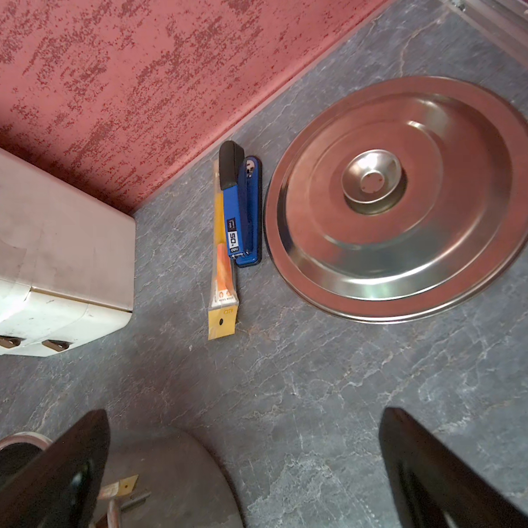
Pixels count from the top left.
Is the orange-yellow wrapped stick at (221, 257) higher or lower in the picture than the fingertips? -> Higher.
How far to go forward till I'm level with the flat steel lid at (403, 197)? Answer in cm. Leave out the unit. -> 22.1
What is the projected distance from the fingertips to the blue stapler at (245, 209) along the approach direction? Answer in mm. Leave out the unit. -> 296
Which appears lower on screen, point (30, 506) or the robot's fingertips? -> Point (30, 506).
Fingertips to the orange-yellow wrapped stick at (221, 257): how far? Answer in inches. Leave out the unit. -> 11.8
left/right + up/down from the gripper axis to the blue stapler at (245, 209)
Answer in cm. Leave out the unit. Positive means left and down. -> (-0.4, 2.7)
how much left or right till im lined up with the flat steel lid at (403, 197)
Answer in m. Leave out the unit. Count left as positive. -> -0.157
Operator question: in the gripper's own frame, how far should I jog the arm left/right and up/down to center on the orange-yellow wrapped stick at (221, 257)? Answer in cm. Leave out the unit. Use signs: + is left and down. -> (2.7, 8.4)
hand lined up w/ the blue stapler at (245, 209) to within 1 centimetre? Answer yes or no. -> No.
